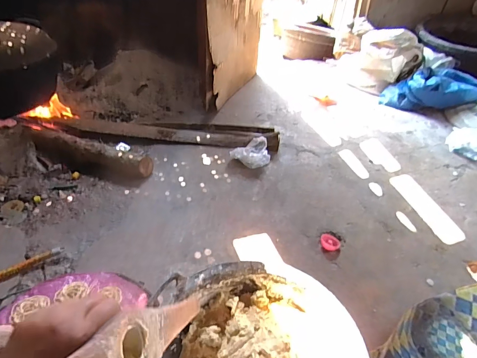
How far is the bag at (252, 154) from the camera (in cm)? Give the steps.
Opposite edges: (231, 157), (266, 138)
Actual size ≈ 16.4 cm
Size in pixels = √((266 − 231)² + (157 − 138)²) = 40 px
Focal length ≈ 340 px
Distance = focal length × actual size / size in pixels = 340 × 16.4 / 40 = 139.4 cm
